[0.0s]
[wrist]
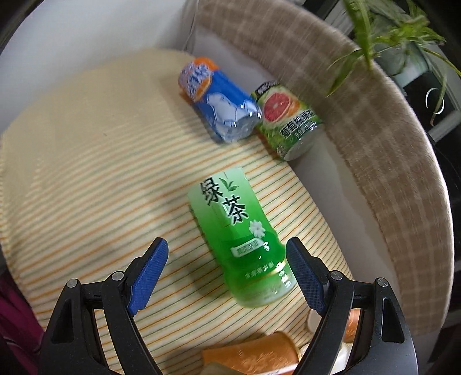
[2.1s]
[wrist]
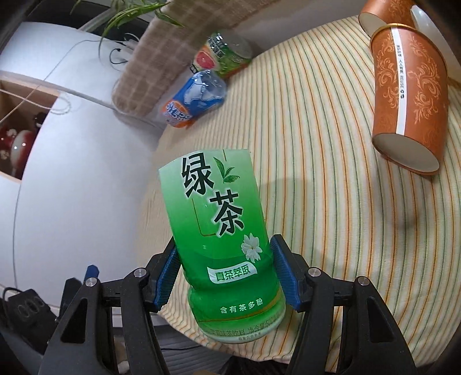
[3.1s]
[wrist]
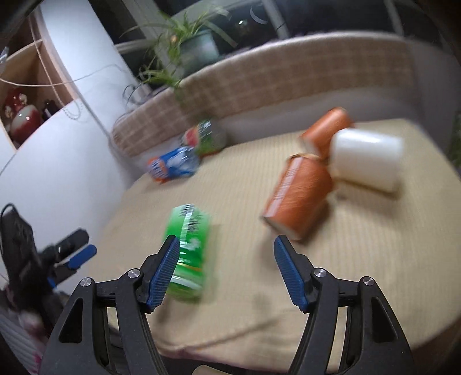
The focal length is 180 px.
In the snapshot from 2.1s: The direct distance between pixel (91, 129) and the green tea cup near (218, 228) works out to 527 mm.
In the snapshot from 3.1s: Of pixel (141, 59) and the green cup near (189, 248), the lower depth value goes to the green cup near (189, 248).
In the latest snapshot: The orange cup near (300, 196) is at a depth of 173 mm.
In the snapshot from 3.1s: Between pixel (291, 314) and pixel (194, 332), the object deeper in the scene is pixel (194, 332).
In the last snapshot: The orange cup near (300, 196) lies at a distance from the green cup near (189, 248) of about 137 mm.
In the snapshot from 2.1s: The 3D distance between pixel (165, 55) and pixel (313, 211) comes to 391 mm.
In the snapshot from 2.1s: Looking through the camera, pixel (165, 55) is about 277 mm away.
